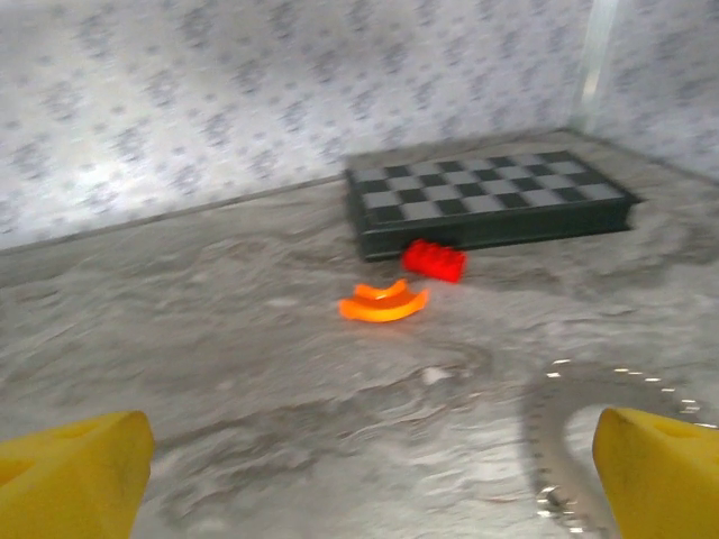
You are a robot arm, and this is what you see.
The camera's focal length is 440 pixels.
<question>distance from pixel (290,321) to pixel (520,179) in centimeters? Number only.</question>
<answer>37.3</answer>
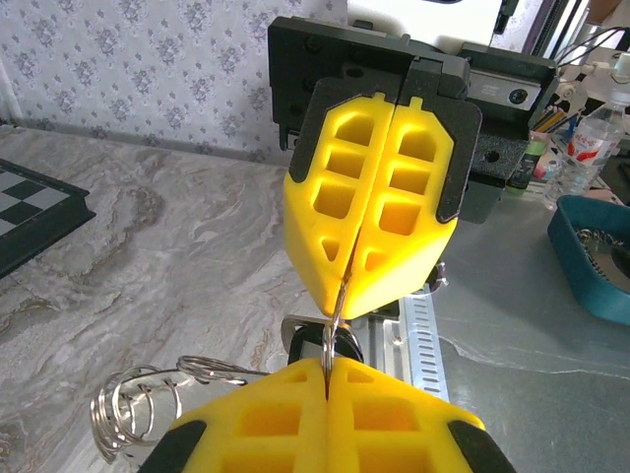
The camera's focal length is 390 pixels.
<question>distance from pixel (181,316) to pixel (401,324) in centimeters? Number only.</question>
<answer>27.1</answer>
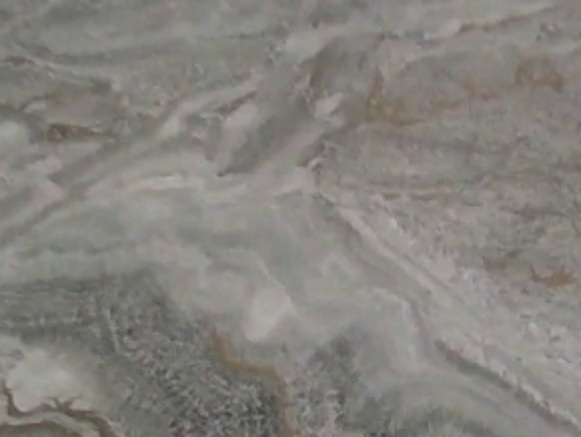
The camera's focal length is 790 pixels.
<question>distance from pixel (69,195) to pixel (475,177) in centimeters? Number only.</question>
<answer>11.1</answer>
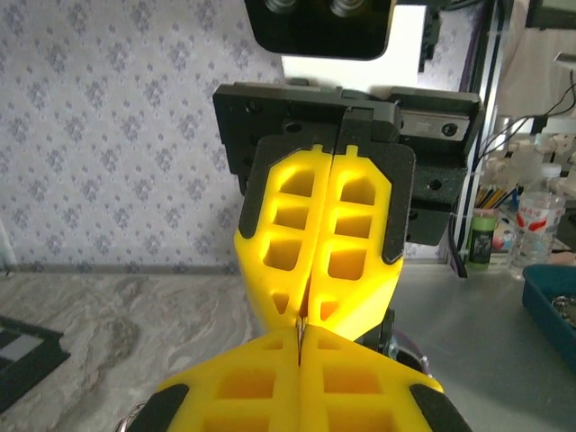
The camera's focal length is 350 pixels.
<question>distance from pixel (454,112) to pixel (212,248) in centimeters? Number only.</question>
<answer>71.4</answer>
